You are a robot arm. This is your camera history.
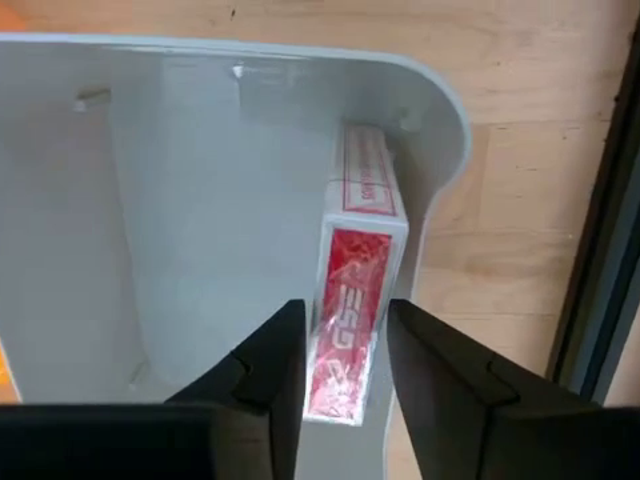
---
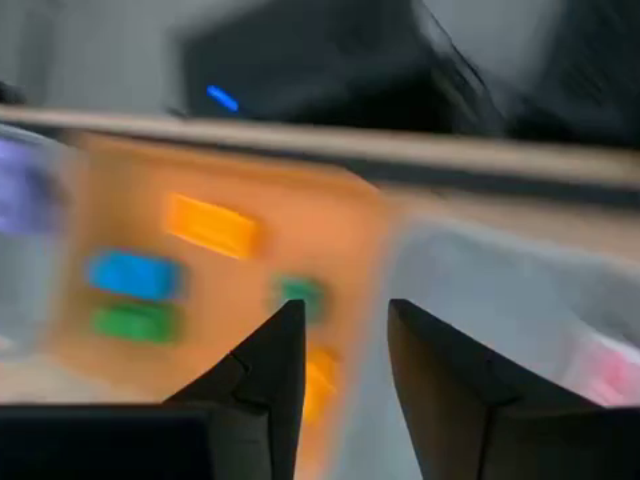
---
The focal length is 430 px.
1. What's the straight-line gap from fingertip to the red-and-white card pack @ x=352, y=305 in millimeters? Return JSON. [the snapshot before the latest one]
{"estimate_mm": 9}
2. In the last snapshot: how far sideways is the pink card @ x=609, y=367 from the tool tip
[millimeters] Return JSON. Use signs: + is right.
{"right_mm": 170}
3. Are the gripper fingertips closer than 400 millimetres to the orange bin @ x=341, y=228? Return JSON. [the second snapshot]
{"estimate": true}
